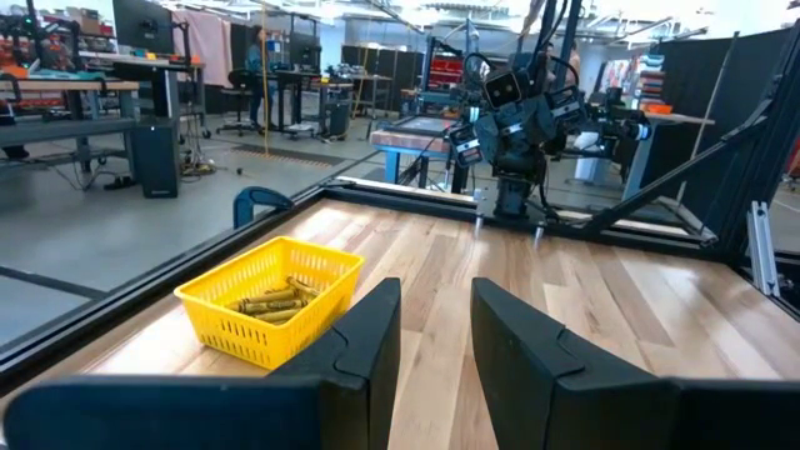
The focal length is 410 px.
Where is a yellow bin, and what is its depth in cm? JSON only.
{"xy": [265, 343], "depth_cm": 32.4}
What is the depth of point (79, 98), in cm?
332.0
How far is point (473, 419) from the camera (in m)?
0.32
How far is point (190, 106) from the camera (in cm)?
466.6
